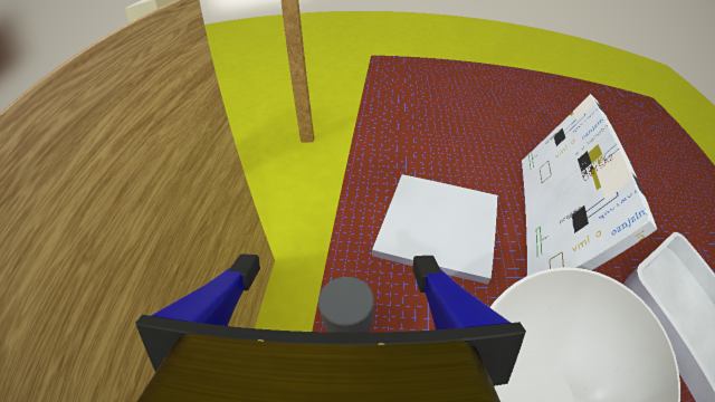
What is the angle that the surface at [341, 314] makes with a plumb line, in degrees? 90
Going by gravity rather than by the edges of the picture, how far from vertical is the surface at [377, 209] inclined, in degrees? 90
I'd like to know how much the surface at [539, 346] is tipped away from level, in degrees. 42
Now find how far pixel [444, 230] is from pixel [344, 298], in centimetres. 11.2
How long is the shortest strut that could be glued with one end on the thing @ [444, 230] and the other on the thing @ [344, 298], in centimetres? 4.1
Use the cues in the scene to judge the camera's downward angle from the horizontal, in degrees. 45
